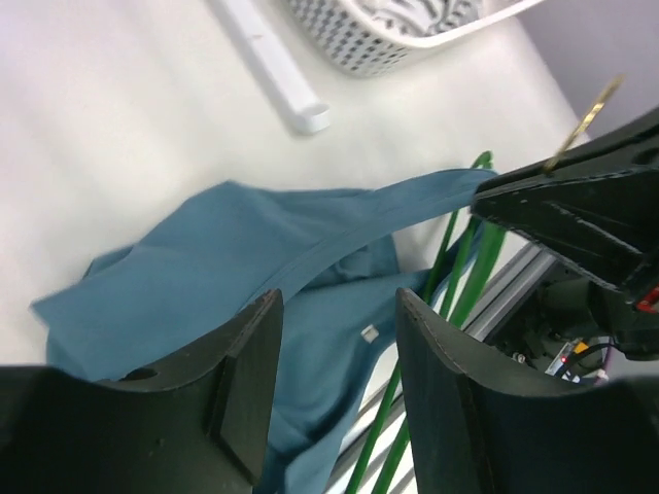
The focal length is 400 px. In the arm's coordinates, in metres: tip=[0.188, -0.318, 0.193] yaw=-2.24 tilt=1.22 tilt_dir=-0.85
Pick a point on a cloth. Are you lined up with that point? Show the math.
Cloth: at (237, 242)
Going straight down, the gripper lands at: (235, 338)
Offset right in the image ≈ -0.009 m
Offset up in the image ≈ 0.065 m
Image right, in the arm's axes = (cos(yaw), sin(yaw)) = (cos(-2.24), sin(-2.24)) = (-0.620, -0.784)
Image up, in the arm's axes = (-sin(yaw), cos(yaw)) = (0.784, -0.620)
Move = offset right × image right + offset up × image up = -0.009 × (-0.620, -0.784) + 0.065 × (0.784, -0.620) = (0.057, -0.033) m
New position = tip + move = (0.188, -0.318) + (0.057, -0.033) = (0.245, -0.351) m
Distance to move = √(0.057² + (-0.033)²) = 0.066 m
Lined up (within 0.02 m)? 0.066 ≥ 0.02, so no
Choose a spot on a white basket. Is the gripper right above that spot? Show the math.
White basket: at (367, 50)
Going straight down, the gripper lands at: (235, 338)
Offset right in the image ≈ 0.086 m
Offset up in the image ≈ 0.250 m
Image right, in the arm's axes = (cos(yaw), sin(yaw)) = (cos(-2.24), sin(-2.24)) = (-0.620, -0.784)
Image up, in the arm's axes = (-sin(yaw), cos(yaw)) = (0.784, -0.620)
Move = offset right × image right + offset up × image up = 0.086 × (-0.620, -0.784) + 0.250 × (0.784, -0.620) = (0.143, -0.222) m
New position = tip + move = (0.188, -0.318) + (0.143, -0.222) = (0.331, -0.540) m
Distance to move = √(0.143² + (-0.222)²) = 0.264 m
Lined up (within 0.02 m)? 0.264 ≥ 0.02, so no
